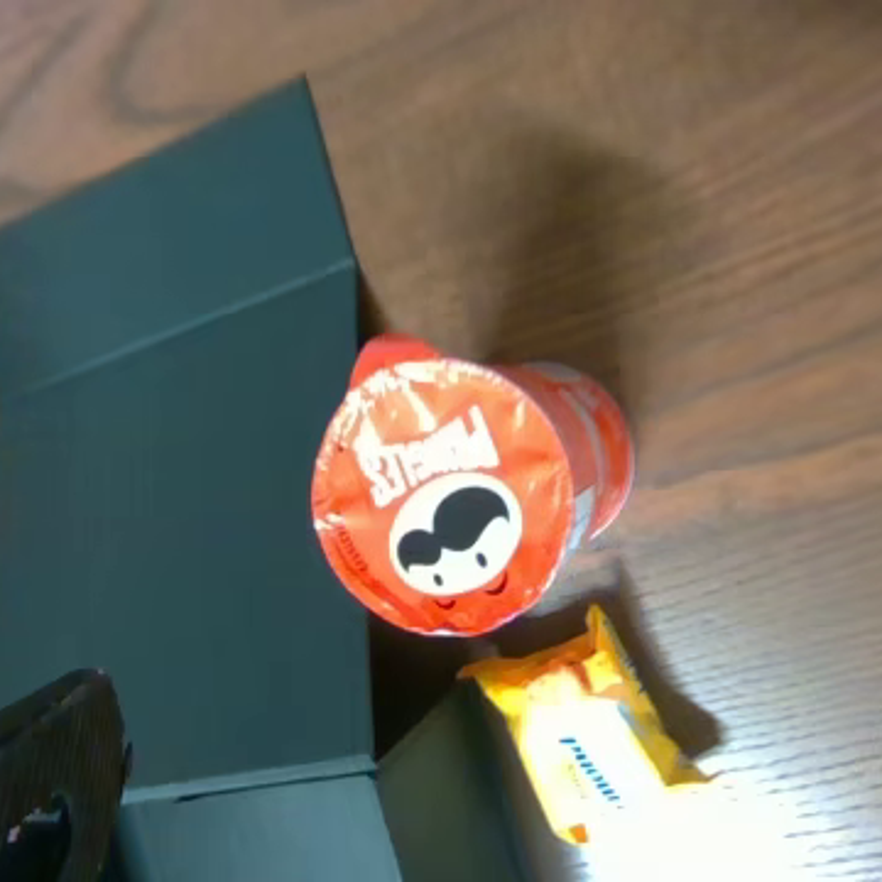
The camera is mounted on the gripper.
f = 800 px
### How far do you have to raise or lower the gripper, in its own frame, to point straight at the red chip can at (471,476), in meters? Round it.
Go 0.02m down.

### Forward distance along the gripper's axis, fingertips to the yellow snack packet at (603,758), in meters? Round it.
Around 0.13m to go.

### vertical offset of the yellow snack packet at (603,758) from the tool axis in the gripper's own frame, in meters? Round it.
It's 0.14m down.

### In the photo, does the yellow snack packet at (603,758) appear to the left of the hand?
No

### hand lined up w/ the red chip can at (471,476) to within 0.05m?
Yes

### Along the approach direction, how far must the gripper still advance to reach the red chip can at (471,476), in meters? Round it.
Still 0.11m.

